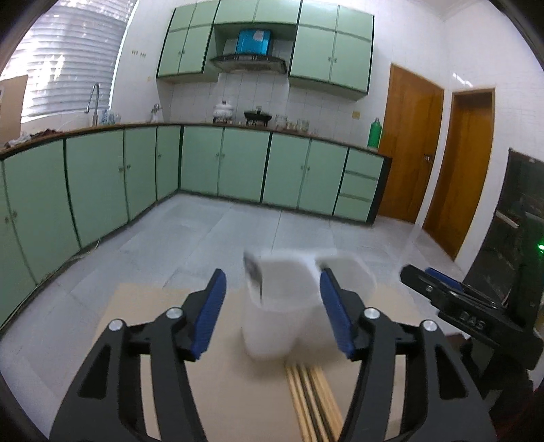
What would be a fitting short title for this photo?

Robot gripper in a kitchen

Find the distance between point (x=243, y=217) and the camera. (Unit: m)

1.85 metres

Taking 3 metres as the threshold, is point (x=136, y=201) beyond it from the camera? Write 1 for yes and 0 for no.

0

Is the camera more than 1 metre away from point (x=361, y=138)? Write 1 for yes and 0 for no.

1

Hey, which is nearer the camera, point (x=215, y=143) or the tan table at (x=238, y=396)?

the tan table at (x=238, y=396)

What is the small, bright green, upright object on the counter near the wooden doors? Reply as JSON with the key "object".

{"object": "bottle"}

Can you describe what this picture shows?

Black gripper parts frame a view of a white block-like object on a tan surface, with pale green cabinets and brown wooden doors in a kitchen behind it.

